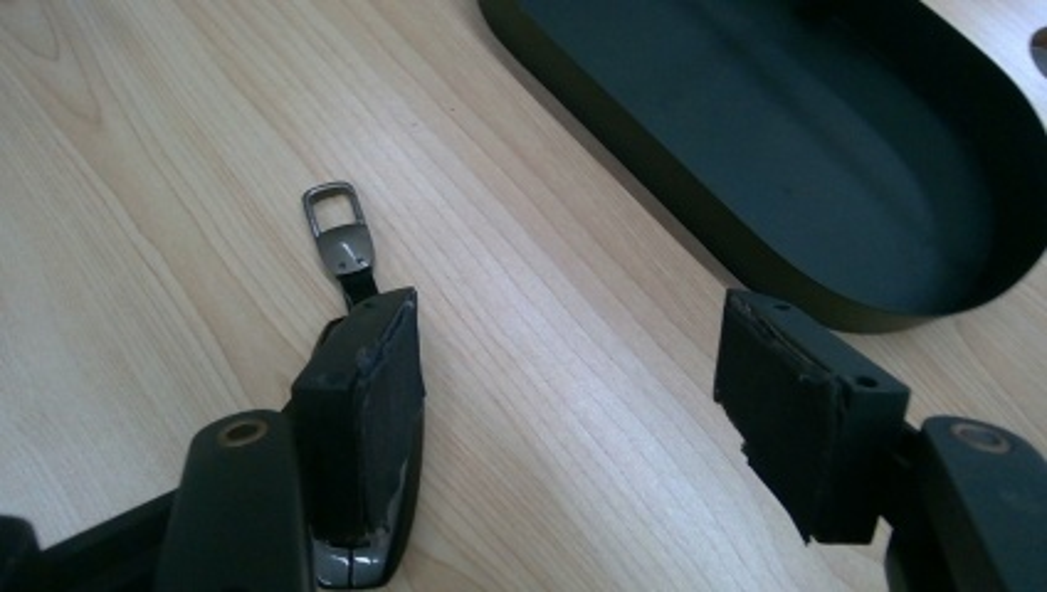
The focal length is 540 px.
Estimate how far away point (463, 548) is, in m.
0.187
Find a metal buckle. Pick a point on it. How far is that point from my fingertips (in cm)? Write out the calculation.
Where the fingertips would meet: at (565, 326), depth ≈ 11.2 cm
Metal buckle: at (344, 240), depth ≈ 20.9 cm
Ahead = object depth - fingertip depth = 20.9 - 11.2 = 9.7 cm
Right of the fingertips ≈ -7.8 cm
Down from the fingertips ≈ -2.8 cm
Total distance = sqrt(ahead^2 + right^2 + down^2) = sqrt(9.7^2 + (-7.8)^2 + (-2.8)^2) = 12.8 cm
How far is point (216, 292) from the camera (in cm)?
20.7
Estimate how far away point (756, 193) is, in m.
0.241
